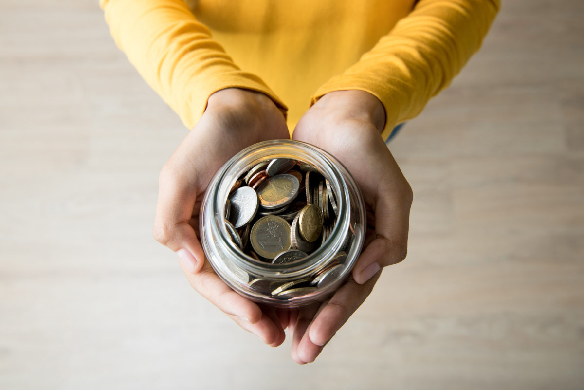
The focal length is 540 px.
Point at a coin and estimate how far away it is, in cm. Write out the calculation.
Location: (270, 236)
Opposite edges: (260, 255), (281, 217)
Apparent size = √((281 − 260)² + (255 − 217)²) = 43 px
True size ≈ 2.5 cm
Depth = focal length × true size ÷ apparent size = 540 × 2.5 ÷ 43 = 31.4 cm
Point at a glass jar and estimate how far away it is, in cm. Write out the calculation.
Location: (299, 271)
Opposite edges: (199, 216), (362, 246)
Apparent size = √((362 − 199)² + (246 − 216)²) = 166 px
True size ≈ 9.0 cm
Depth = focal length × true size ÷ apparent size = 540 × 9.0 ÷ 166 = 29.3 cm
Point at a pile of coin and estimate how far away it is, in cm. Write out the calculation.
Location: (284, 220)
Opposite edges: (263, 161), (309, 290)
Apparent size = √((309 − 263)² + (290 − 161)²) = 137 px
True size ≈ 7.9 cm
Depth = focal length × true size ÷ apparent size = 540 × 7.9 ÷ 137 = 31.1 cm
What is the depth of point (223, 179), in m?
0.293
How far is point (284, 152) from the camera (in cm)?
31.1
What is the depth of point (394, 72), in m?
0.354
